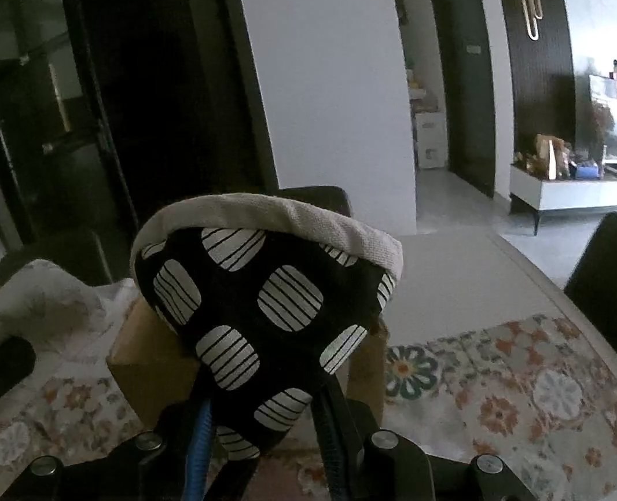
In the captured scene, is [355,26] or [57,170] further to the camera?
[57,170]

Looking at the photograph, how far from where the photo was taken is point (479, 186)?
305.0 centimetres

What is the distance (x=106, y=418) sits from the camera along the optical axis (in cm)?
37.4

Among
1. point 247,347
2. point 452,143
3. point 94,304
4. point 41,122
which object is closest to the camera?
point 247,347

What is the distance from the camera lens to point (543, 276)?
0.531 m

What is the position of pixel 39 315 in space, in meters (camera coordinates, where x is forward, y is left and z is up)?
(0.111, 0.106, -0.024)

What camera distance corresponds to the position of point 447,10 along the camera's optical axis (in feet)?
8.679

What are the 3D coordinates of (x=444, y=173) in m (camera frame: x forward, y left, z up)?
(3.446, -1.414, 0.799)

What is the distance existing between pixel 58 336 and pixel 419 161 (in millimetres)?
3727

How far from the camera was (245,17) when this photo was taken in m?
1.153

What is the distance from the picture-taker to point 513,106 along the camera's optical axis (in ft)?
6.927

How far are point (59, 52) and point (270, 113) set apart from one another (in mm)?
1090

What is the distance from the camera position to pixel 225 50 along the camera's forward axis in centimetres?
134.1

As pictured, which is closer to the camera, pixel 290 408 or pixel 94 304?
pixel 290 408

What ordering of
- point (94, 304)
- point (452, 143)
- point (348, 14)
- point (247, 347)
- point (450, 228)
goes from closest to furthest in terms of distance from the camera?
point (247, 347) < point (94, 304) < point (348, 14) < point (450, 228) < point (452, 143)

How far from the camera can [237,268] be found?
9.5cm

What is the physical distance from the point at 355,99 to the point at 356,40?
0.251 metres

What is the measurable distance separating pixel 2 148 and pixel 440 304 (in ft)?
6.802

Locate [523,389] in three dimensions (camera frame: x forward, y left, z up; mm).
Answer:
(347, -263, -156)

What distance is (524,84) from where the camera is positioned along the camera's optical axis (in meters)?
2.029

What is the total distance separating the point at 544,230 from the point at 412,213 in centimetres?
135.7

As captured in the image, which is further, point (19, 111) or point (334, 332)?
point (19, 111)

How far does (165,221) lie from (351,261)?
0.056 m
